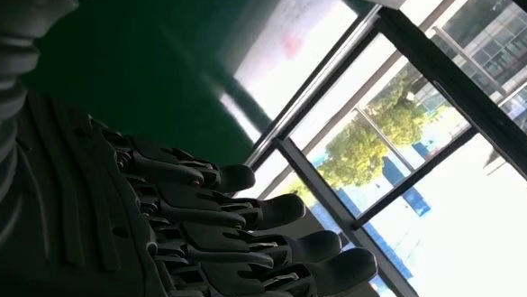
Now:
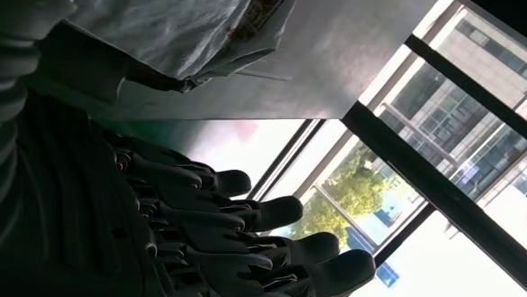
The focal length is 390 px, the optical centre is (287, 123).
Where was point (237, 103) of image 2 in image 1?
out of view
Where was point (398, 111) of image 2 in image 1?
[450, 37]
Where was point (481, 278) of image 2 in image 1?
[515, 213]
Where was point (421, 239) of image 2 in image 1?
[458, 172]
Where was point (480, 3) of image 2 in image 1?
out of view
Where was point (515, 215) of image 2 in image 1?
out of view
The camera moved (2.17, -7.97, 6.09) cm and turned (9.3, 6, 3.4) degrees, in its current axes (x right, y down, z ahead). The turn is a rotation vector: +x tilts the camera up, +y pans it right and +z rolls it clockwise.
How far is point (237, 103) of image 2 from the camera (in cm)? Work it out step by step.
In image 1: out of view, so can't triangulate
Depth by eye ~ 41.6 cm
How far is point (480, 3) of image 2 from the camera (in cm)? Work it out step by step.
In image 1: out of view, so can't triangulate
Depth by eye ~ 28.0 cm
